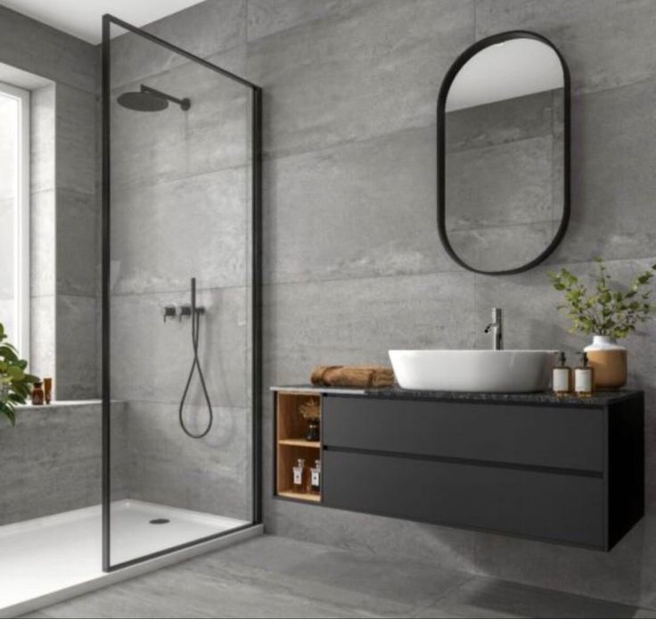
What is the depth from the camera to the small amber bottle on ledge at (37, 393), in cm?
365.8
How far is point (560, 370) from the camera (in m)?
2.291
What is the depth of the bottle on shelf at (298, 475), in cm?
292.6
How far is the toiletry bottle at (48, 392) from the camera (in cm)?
371.1
